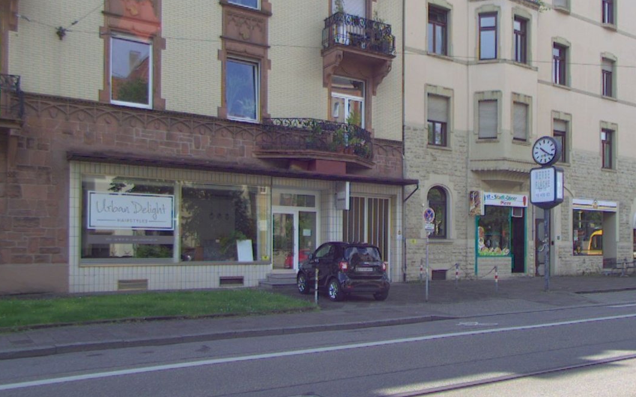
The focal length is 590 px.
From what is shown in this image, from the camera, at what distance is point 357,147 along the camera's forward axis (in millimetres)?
20672

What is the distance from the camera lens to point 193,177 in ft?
59.0

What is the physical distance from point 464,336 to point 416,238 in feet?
42.1

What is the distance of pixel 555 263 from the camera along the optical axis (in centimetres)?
2677

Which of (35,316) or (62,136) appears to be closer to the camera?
(35,316)

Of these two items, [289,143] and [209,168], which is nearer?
[209,168]

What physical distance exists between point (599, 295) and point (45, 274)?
1649cm

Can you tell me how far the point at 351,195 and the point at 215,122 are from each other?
567cm

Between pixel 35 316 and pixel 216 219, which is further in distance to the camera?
pixel 216 219

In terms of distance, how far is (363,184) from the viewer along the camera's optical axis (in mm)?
21273

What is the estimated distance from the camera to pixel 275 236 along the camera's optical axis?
23.6 meters

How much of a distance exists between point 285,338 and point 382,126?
13.5 meters

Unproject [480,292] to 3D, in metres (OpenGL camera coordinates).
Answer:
(4.85, -2.71, -17.30)

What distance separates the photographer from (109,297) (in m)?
13.1

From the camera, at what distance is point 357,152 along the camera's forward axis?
20472 mm

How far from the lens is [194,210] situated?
2374 cm

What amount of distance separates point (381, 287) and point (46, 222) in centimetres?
906

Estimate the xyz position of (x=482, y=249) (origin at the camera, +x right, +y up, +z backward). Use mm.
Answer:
(6848, -2054, -24223)

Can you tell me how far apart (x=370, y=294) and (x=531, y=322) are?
221 inches

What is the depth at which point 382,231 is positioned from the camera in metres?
21.9

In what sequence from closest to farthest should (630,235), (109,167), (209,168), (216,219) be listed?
1. (109,167)
2. (209,168)
3. (216,219)
4. (630,235)

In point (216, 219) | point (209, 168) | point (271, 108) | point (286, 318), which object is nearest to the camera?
point (286, 318)

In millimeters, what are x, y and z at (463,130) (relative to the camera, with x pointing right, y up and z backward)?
(5916, 2645, -24015)
